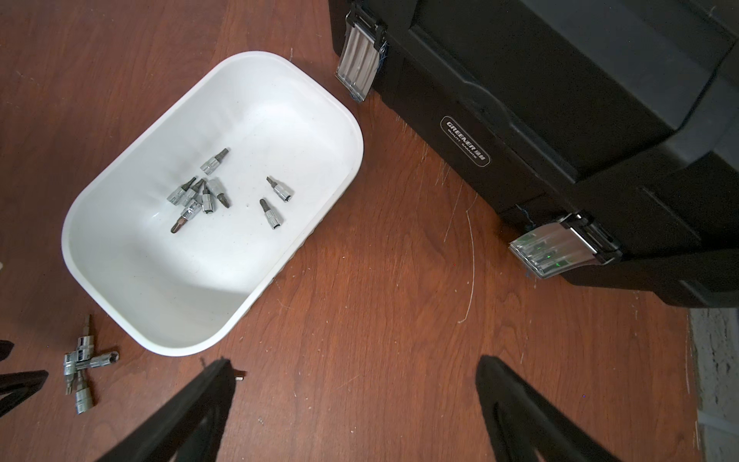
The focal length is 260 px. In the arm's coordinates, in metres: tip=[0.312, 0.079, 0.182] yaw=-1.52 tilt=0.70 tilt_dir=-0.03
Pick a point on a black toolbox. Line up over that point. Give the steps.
Black toolbox: pixel (560, 119)
Going straight down, the gripper lands at: (346, 323)
Gap right in the image ≈ 0.133 m
Gap up in the image ≈ 0.131 m
Image right, in the arm's axes = (cos(yaw), sin(yaw)) = (cos(-1.52), sin(-1.52)) = (0.051, -0.999)
Image up, in the arm's axes = (-sin(yaw), cos(yaw)) = (0.999, 0.051)
Move = gap right × image right + gap up × image up = 0.133 × (0.051, -0.999) + 0.131 × (0.999, 0.051) = (0.138, -0.126) m
New position = tip + move = (0.312, 0.079) + (0.138, -0.126) = (0.450, -0.047) m
Length of the move = √(0.138² + (-0.126)²) = 0.187 m
Lined up already (within 0.02 m)? 0.187 ≥ 0.02, so no
